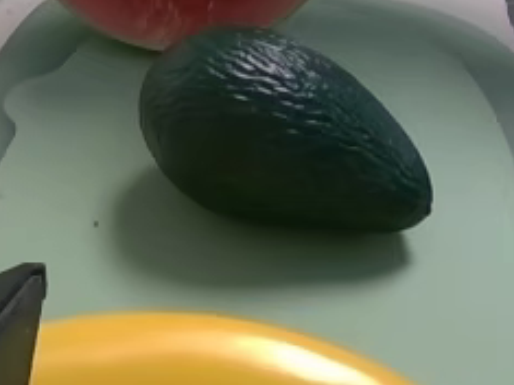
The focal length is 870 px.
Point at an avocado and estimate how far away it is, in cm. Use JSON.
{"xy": [257, 125], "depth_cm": 24.3}
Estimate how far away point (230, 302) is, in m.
0.25
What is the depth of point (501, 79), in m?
0.35
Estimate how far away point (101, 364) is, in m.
0.18
